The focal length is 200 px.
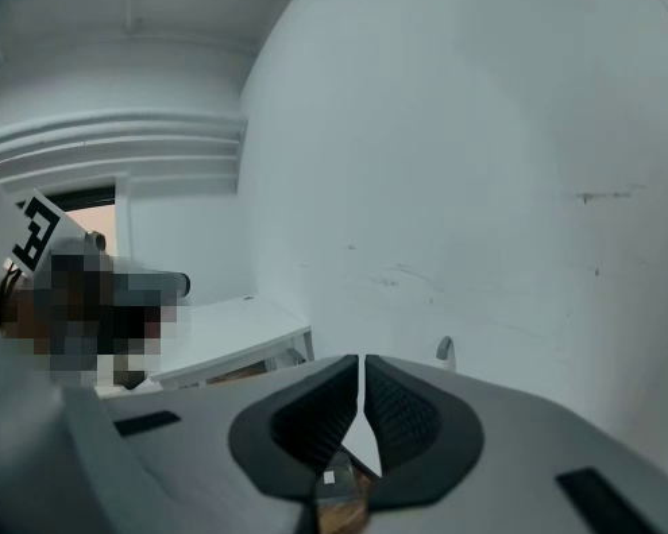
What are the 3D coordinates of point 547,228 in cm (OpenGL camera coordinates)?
(28.7, 4.8, -18.7)

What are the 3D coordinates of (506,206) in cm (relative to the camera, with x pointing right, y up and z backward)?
(25.0, 8.6, -22.8)

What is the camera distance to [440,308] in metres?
0.351

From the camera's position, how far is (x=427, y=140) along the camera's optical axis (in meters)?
0.307

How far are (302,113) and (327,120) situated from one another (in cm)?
18.7

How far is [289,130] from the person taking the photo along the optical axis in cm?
73.9

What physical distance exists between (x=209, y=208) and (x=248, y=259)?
59.9cm

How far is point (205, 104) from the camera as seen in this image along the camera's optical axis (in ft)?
4.586

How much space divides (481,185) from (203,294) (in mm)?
1961

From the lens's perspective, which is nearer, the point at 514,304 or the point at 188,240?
the point at 514,304

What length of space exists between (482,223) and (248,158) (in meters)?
1.511

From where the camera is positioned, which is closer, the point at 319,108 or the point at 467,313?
the point at 467,313

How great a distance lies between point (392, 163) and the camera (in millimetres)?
381

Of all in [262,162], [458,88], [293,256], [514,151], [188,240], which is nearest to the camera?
[514,151]

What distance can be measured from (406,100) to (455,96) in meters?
0.106

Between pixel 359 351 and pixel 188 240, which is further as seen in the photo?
pixel 188 240

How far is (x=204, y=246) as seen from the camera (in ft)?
5.313

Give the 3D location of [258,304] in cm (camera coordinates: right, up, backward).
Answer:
(-45.7, -22.5, -121.4)

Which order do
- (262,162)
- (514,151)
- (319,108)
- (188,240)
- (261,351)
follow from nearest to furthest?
(514,151) → (319,108) → (261,351) → (262,162) → (188,240)

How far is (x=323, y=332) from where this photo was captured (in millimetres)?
759

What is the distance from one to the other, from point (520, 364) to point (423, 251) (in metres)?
0.266

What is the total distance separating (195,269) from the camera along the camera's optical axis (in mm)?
1587

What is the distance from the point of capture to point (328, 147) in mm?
545
